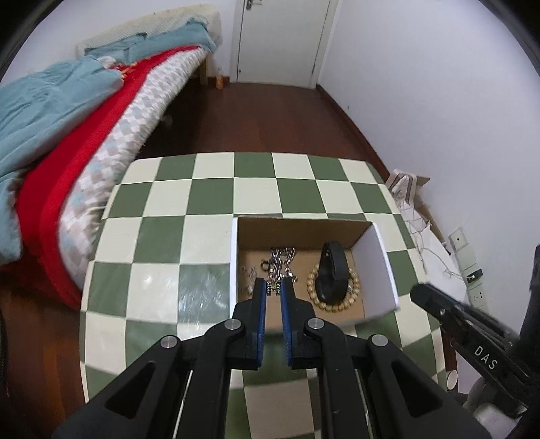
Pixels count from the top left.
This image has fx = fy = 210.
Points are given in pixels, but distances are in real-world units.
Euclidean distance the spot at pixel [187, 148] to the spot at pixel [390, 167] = 122.0 cm
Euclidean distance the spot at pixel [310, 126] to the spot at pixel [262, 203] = 131.0 cm
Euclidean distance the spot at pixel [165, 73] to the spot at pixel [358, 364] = 113.1 cm
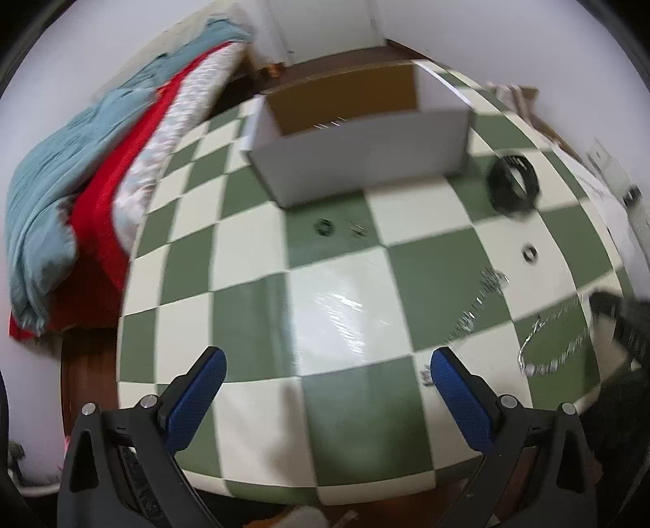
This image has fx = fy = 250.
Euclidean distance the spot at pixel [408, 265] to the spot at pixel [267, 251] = 11.6 cm
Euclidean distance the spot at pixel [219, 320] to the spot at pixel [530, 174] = 31.1 cm
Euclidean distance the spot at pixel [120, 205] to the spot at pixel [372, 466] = 51.6 cm
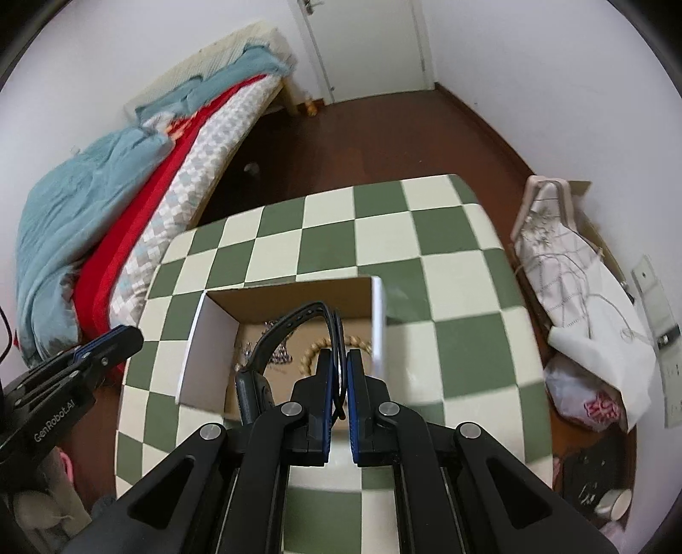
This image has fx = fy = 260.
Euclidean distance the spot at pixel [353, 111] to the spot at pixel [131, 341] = 202.4 cm
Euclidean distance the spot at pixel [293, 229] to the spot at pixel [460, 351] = 27.7 cm
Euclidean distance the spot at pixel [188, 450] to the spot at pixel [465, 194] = 40.2 cm
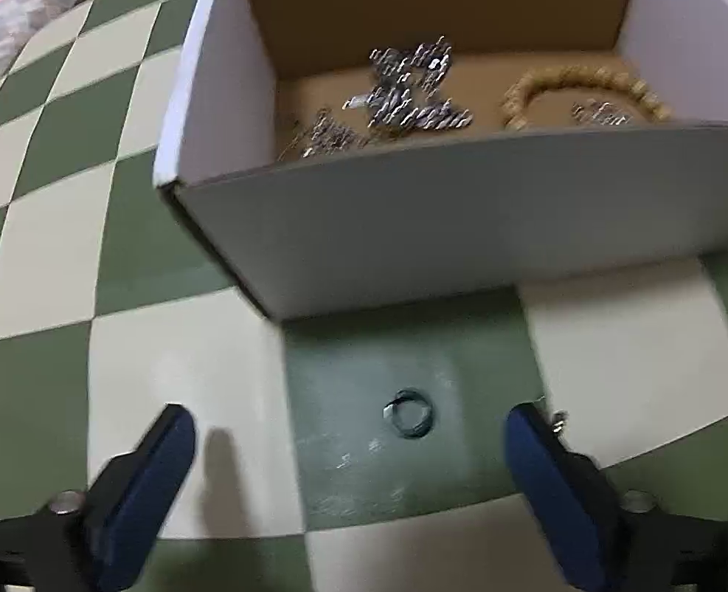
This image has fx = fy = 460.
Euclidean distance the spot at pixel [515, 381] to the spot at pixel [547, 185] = 6.2 cm
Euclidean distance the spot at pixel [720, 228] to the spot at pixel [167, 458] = 17.9 cm
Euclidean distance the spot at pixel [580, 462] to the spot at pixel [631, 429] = 5.1 cm
